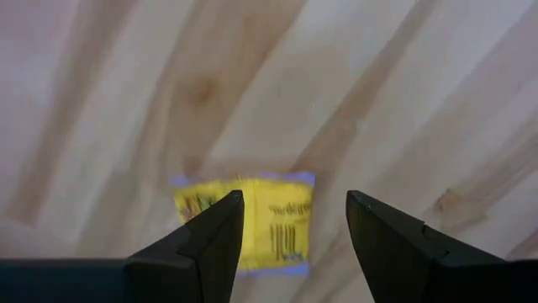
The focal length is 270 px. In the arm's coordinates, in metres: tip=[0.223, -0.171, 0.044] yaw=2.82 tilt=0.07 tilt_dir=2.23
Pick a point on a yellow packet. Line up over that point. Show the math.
Yellow packet: at (277, 198)
Where the gripper would land: (283, 150)
Gap right in the image ≈ -0.005 m
Gap up in the image ≈ -0.023 m
Image right, in the arm's axes = (cos(yaw), sin(yaw)) = (cos(2.82), sin(2.82)) = (-0.949, 0.316)
Image up, in the arm's axes = (-sin(yaw), cos(yaw)) = (-0.316, -0.949)
Move = gap right × image right + gap up × image up = -0.005 × (-0.949, 0.316) + (-0.023) × (-0.316, -0.949) = (0.012, 0.020) m
Goal = tip + move = (0.223, -0.171) + (0.012, 0.020) = (0.235, -0.151) m
Length of the move = √(0.012² + 0.020²) = 0.023 m
Lined up before the move (within 0.02 m)? 0.023 ≥ 0.02, so no
